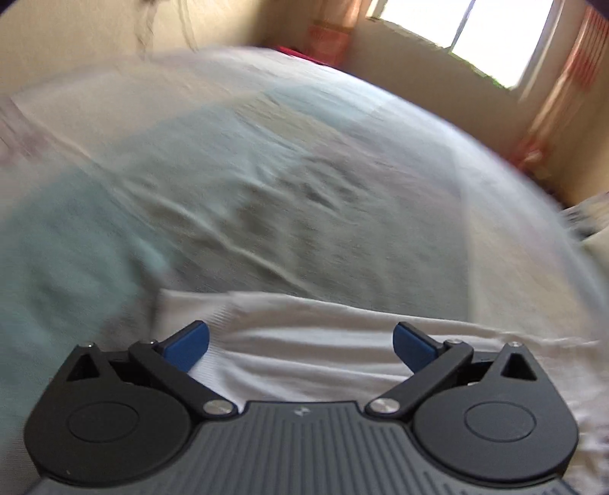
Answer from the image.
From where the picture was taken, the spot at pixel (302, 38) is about 72.9 inches away.
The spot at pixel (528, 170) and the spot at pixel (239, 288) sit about 89.4 inches from each other.
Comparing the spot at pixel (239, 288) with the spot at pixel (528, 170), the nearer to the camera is the spot at pixel (239, 288).
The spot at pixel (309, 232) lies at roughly 9.5 inches from the camera.
